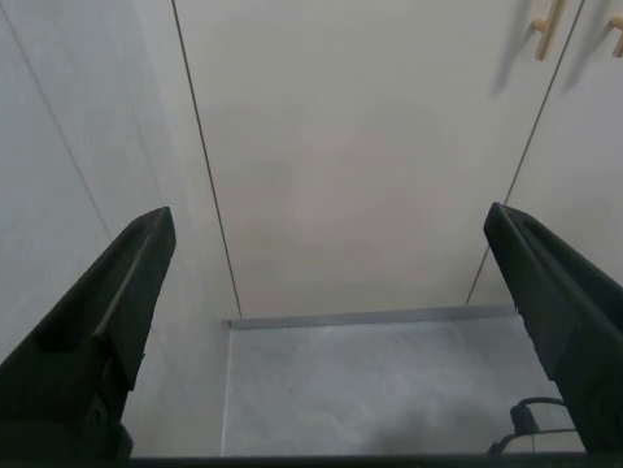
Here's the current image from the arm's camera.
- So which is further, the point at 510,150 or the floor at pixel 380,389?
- The floor at pixel 380,389.
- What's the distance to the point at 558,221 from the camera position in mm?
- 603 mm.
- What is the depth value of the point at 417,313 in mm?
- 806 mm.
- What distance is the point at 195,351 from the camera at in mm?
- 514 mm.
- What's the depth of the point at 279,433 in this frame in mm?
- 663 mm.
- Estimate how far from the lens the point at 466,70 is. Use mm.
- 437 mm.
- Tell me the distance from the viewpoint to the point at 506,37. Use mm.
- 418 mm.
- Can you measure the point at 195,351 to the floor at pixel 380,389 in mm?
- 354 mm.
